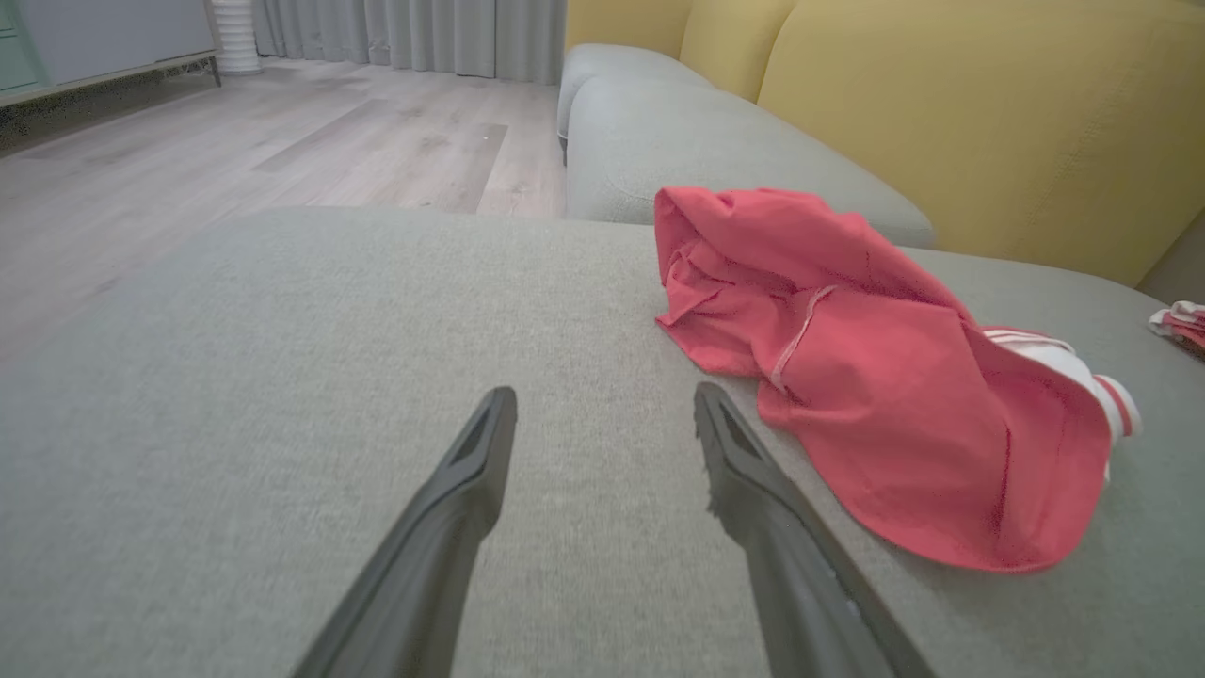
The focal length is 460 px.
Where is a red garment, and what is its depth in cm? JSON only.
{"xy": [952, 434], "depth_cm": 18.0}
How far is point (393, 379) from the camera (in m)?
0.24
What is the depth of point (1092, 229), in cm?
63.3
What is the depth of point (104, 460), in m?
0.19
